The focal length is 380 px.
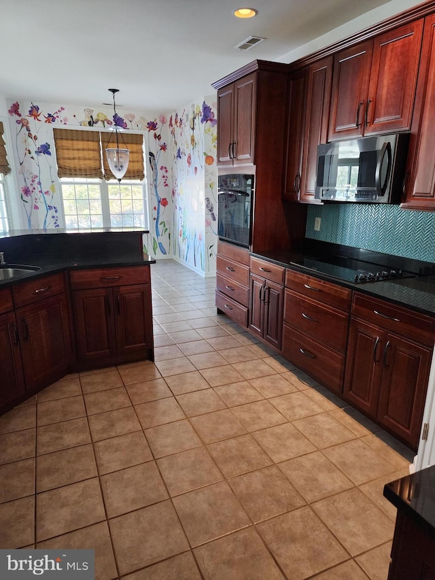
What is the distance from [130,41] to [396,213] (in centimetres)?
272

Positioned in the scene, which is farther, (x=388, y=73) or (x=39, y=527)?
(x=388, y=73)

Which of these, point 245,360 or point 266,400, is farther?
point 245,360

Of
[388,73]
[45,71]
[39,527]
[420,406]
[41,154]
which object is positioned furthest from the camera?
[41,154]

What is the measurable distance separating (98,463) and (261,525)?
0.92 meters

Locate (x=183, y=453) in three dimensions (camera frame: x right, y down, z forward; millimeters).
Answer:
(-187, 910, 2117)

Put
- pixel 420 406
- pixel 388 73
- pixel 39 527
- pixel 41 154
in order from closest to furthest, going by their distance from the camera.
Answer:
1. pixel 39 527
2. pixel 420 406
3. pixel 388 73
4. pixel 41 154

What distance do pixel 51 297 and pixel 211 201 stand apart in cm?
347

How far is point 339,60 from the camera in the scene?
2.66m

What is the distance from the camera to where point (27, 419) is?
2422mm

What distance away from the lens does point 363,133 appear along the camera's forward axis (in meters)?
2.51

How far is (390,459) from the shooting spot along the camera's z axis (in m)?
2.07

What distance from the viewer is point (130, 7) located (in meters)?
2.72

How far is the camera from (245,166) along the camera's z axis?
3.42 meters

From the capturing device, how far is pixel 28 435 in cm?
227

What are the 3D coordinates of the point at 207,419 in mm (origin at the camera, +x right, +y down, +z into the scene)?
(-63, 826, 2438)

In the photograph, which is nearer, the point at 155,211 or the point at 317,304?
the point at 317,304

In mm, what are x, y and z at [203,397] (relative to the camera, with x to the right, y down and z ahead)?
(-98, 758, 2688)

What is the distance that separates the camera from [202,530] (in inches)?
64.7

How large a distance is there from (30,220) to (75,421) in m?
4.74

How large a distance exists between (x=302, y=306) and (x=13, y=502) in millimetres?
2090

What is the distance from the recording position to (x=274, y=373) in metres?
3.05

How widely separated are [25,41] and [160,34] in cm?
125
